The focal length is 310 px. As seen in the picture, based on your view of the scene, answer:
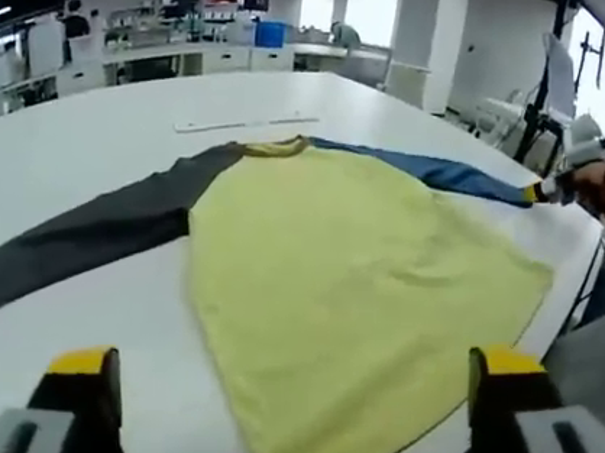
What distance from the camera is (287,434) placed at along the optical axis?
14.6 cm

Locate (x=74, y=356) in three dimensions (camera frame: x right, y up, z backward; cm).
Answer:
(-7.8, -4.5, -7.6)

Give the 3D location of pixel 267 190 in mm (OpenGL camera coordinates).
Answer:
(-41, 42, -353)

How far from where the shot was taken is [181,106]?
64.3cm

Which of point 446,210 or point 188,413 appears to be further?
point 446,210

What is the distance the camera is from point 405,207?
1.197 feet

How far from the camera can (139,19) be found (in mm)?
4098

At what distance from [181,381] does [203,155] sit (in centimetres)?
32.3

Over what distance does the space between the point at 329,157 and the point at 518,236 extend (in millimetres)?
304

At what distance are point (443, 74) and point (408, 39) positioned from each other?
691 mm

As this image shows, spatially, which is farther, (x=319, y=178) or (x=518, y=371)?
(x=319, y=178)

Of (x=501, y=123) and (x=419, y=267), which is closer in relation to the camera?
(x=419, y=267)

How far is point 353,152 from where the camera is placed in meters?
0.485

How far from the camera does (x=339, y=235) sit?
304mm

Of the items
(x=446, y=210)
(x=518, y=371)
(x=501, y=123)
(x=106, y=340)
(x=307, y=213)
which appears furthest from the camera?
(x=501, y=123)

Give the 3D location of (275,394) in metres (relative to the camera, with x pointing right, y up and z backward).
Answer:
(-0.016, -0.103, -0.167)

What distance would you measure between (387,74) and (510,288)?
9.039 feet

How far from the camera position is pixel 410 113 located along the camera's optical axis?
2.653ft

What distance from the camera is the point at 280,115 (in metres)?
0.630

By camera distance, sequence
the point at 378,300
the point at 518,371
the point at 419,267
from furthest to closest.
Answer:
1. the point at 419,267
2. the point at 378,300
3. the point at 518,371

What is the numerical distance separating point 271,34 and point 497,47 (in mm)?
3508

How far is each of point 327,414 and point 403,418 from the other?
0.161 feet

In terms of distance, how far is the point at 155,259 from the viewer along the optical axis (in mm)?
248
